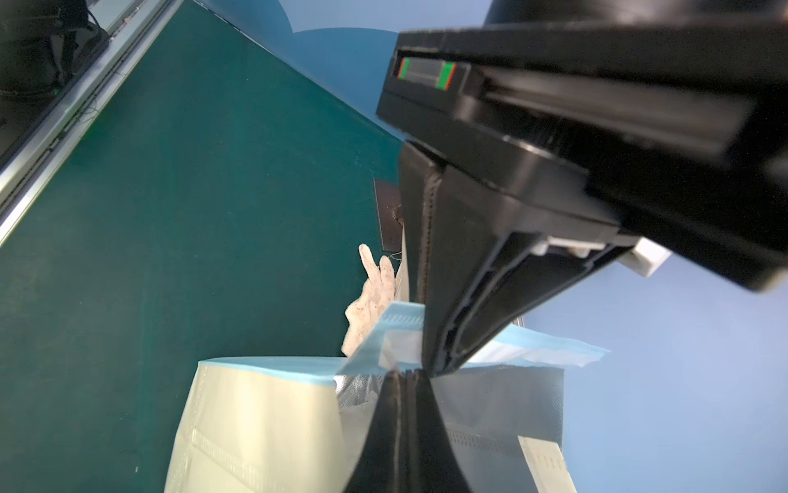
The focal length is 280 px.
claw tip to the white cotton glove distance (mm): 344
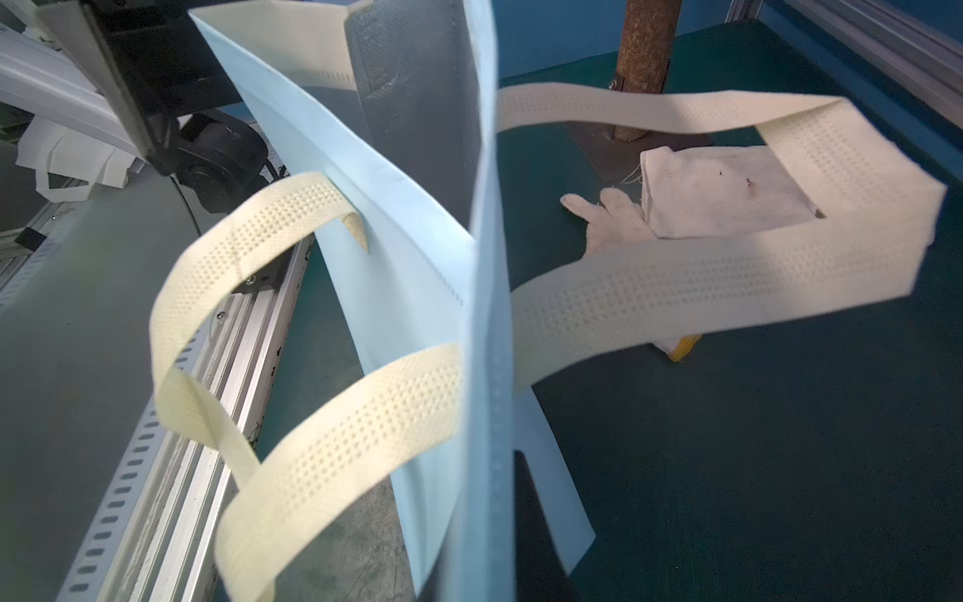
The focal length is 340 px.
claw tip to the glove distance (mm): 343
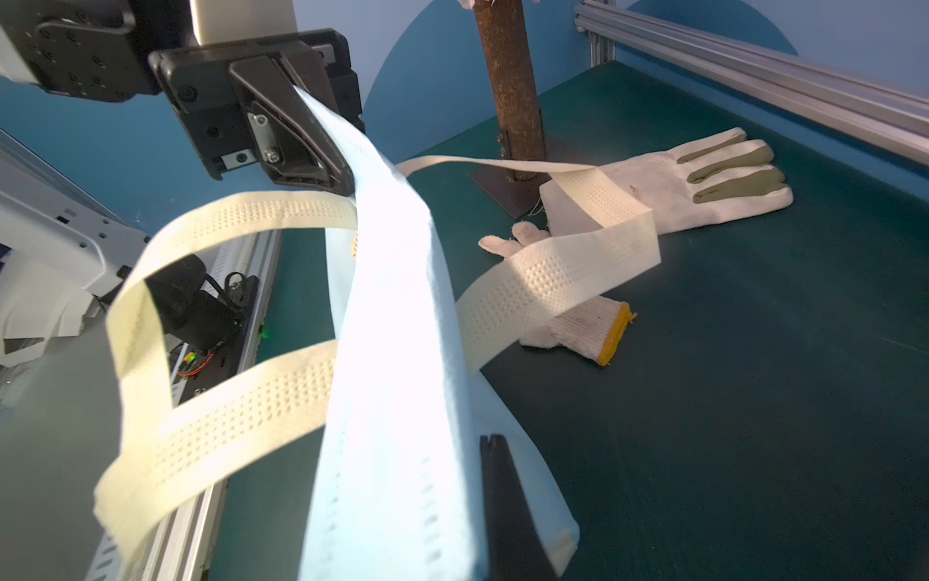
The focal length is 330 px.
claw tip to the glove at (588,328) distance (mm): 248
